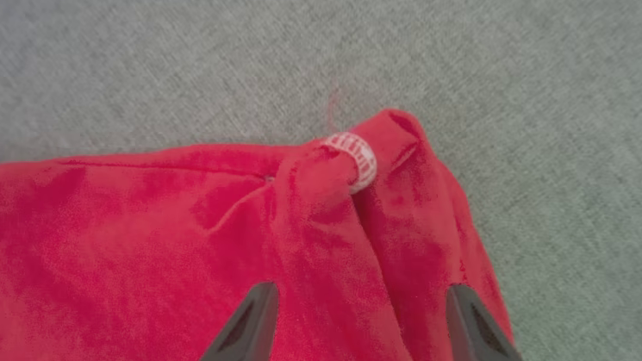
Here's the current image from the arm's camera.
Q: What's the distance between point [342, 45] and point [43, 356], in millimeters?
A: 140 mm.
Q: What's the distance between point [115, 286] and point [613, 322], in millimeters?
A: 152 mm.
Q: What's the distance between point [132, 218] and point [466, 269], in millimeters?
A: 103 mm.
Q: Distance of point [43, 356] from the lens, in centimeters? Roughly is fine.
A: 14 cm.
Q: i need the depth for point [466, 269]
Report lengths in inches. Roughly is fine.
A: 5 in.
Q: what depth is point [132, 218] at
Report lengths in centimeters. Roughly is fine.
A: 14 cm.
